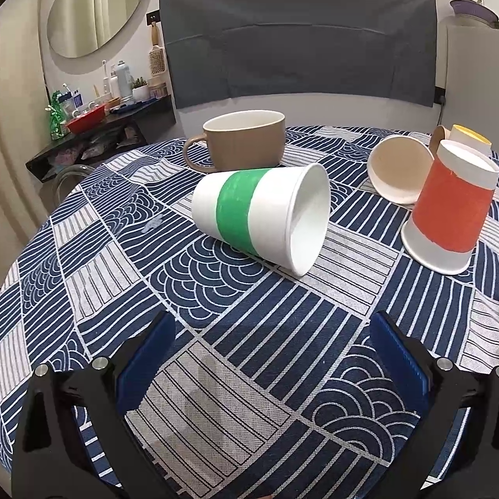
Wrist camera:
Prompt: As the camera sees it, on which side, right or left, is the white cup at (272, 214) free to be touched without a sideways swipe also catching the orange-banded paper cup at (442, 229)?
Response: Left.

Prompt: In 'the white cup at (272, 214) is ___ the camera than the brown ceramic mug', which phrase, farther from or closer to, would make the sentence right?
Response: Closer to.

Prompt: Would the orange-banded paper cup at (442, 229) take up more of the picture if it were relocated to the brown ceramic mug's position?
Response: No.

Prompt: If someone at the camera is told to take the leftmost of the two, which do they pick, the orange-banded paper cup at (442, 229) or the brown ceramic mug?
Response: The brown ceramic mug.

